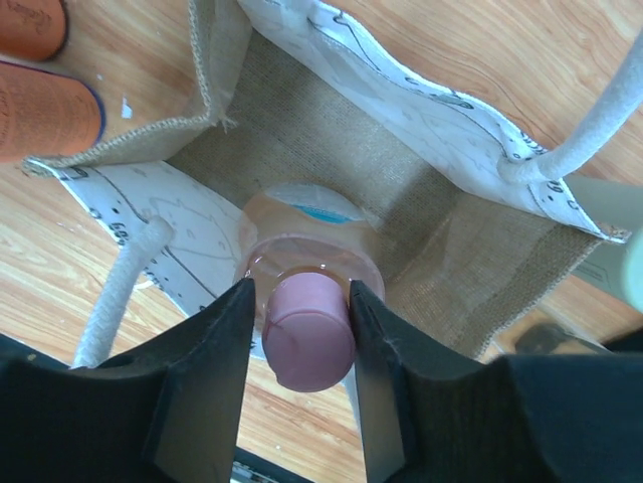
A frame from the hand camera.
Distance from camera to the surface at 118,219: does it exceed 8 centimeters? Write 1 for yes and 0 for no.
1
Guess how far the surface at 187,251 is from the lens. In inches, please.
Around 7.7 inches
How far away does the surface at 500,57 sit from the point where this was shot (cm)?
Around 29.0 centimeters
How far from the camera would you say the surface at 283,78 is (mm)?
Around 288 millimeters
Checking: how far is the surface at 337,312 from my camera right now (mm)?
Around 123 millimeters
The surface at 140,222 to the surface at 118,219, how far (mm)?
Around 12 millimeters
